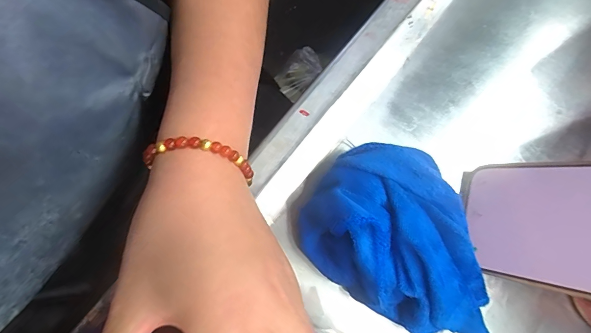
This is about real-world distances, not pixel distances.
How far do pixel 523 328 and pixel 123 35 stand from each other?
0.320 m

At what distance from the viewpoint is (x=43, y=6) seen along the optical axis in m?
0.156

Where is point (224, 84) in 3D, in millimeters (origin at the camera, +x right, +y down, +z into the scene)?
(-42, -48, 209)

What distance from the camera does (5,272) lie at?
20.6 centimetres

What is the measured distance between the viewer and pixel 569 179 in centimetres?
21.7

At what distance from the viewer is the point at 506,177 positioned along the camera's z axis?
250mm

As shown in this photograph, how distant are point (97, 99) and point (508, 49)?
0.997ft

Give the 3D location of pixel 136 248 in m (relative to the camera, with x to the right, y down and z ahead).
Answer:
(-0.073, 0.037, 0.165)

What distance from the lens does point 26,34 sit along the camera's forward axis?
15.3 centimetres

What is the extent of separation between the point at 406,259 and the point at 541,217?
8.5 centimetres

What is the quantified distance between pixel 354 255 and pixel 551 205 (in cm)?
12.2

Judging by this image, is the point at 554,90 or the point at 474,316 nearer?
the point at 474,316

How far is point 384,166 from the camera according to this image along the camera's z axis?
23.3 cm

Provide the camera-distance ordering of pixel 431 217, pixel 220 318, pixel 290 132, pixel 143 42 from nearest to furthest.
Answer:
1. pixel 220 318
2. pixel 143 42
3. pixel 431 217
4. pixel 290 132

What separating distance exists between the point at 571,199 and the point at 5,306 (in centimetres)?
34.0

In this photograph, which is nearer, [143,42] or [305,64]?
[143,42]

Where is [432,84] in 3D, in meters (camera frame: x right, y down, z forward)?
(0.112, -0.067, 0.295)

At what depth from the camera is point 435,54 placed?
0.303 metres

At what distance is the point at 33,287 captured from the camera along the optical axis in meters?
0.227

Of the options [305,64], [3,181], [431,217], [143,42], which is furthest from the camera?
[305,64]

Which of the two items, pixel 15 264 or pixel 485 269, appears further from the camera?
pixel 485 269

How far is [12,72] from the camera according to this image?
0.153 meters
